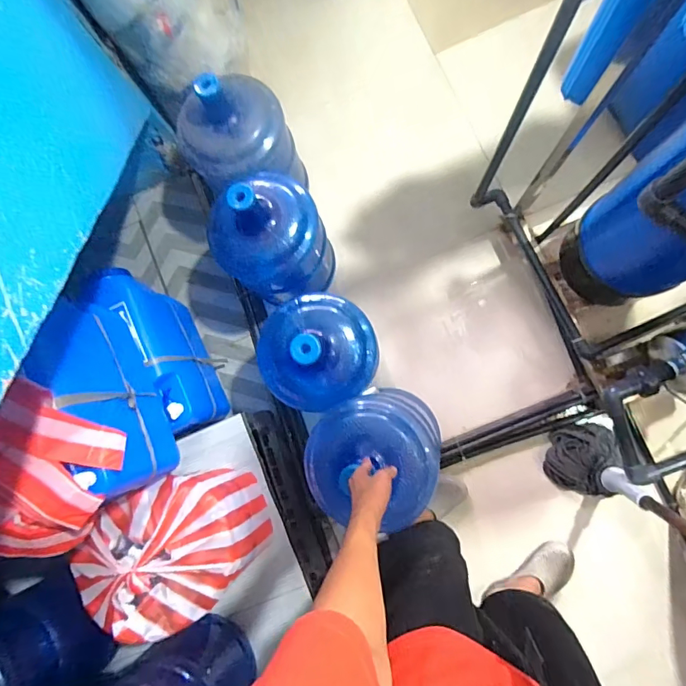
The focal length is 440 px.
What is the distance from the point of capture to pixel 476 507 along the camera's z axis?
3.900 feet

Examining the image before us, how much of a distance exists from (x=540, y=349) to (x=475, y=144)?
639 millimetres

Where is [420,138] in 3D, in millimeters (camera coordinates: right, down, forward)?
(244, -644, 1370)

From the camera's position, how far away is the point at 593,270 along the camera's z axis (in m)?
1.027

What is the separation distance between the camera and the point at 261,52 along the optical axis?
4.479 feet

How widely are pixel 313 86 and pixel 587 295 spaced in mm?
1057

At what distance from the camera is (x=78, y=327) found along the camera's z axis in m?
0.801

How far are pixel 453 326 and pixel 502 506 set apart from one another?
0.520 metres

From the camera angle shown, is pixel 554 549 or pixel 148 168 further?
pixel 148 168

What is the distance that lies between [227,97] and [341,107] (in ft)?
1.900

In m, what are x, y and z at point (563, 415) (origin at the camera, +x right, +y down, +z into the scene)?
(0.588, 0.193, 1.166)

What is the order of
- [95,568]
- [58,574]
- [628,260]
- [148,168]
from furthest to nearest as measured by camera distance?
[148,168] → [58,574] → [628,260] → [95,568]

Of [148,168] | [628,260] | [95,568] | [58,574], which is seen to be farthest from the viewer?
[148,168]

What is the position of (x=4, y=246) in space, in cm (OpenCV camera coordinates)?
(-34.0, -9.7, 43.7)

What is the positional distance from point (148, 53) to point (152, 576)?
1103mm

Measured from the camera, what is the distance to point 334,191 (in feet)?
4.426

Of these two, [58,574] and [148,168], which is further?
[148,168]

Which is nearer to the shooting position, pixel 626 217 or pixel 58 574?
pixel 626 217

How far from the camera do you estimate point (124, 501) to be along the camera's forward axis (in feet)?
2.974

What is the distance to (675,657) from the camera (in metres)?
1.096

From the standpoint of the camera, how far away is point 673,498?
110.3cm

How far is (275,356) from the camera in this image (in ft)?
3.001

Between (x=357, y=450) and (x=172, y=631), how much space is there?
1.604 ft
